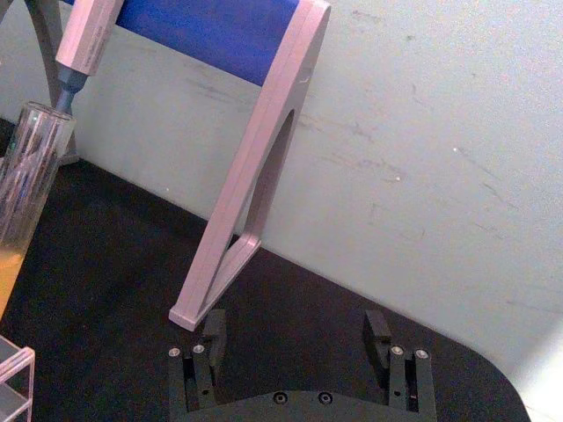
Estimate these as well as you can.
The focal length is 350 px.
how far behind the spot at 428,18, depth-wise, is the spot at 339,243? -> The spot at 339,243 is more remote from the camera than the spot at 428,18 by 9.9 cm.
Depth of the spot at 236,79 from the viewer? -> The distance from the camera to the spot at 236,79 is 39.5 cm.
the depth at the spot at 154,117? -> From the viewpoint of this photo, the spot at 154,117 is 43.7 cm away.
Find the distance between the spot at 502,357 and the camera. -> The image puts the spot at 502,357 at a depth of 41.2 cm.
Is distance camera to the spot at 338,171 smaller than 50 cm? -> Yep
